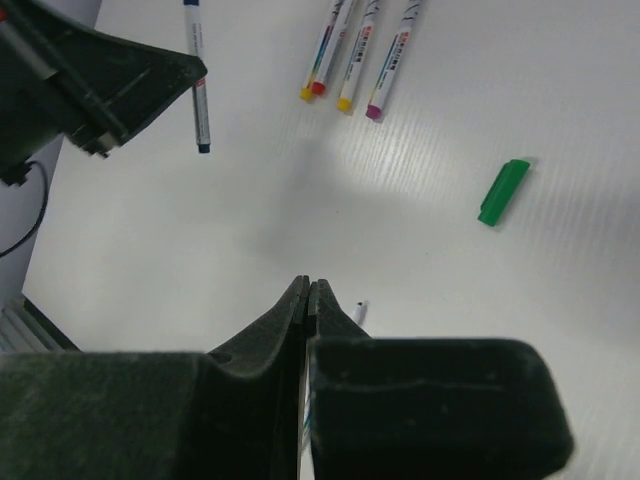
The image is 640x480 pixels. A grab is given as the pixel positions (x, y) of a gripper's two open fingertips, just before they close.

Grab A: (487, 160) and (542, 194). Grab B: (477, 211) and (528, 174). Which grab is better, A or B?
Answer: A

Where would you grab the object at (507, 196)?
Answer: [[476, 181], [530, 205]]

